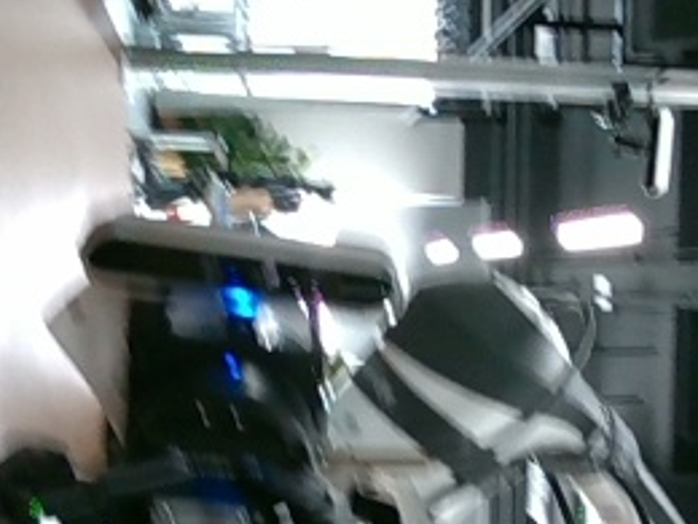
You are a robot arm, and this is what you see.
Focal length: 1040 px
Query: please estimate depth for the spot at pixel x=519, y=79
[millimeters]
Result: Approx. 1464 millimeters.
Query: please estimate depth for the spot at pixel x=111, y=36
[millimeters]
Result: Approx. 1345 millimeters.
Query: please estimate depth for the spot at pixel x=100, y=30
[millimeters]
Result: Approx. 1237 millimeters.
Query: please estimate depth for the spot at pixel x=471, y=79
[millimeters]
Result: Approx. 1457 millimeters.
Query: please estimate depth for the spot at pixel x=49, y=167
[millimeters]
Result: Approx. 908 millimeters.
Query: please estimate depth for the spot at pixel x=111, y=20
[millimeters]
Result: Approx. 1346 millimeters.
